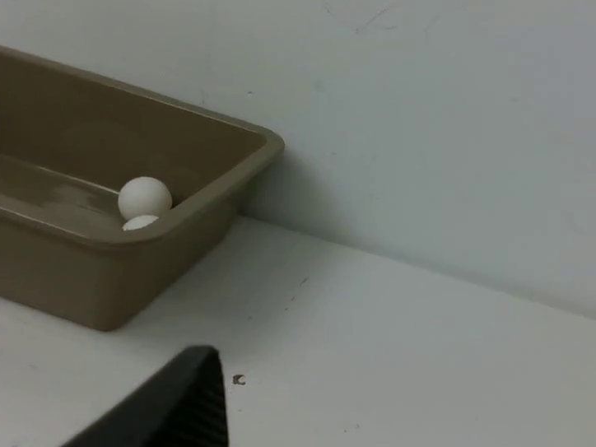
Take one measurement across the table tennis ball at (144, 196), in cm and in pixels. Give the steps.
True span ≈ 3.9 cm
Endpoints: (118, 200), (169, 194)
Apparent span = √((169 - 118)² + (200 - 194)²) = 51 px
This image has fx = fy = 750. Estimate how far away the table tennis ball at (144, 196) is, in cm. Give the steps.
Depth = focal length · true span / apparent span = 750 · 3.9 / 51 = 57.4 cm
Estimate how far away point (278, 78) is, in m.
0.61
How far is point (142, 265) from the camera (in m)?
0.47
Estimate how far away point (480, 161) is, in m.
0.61
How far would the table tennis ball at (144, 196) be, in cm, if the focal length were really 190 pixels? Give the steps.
Depth = focal length · true span / apparent span = 190 · 3.9 / 51 = 14.5 cm
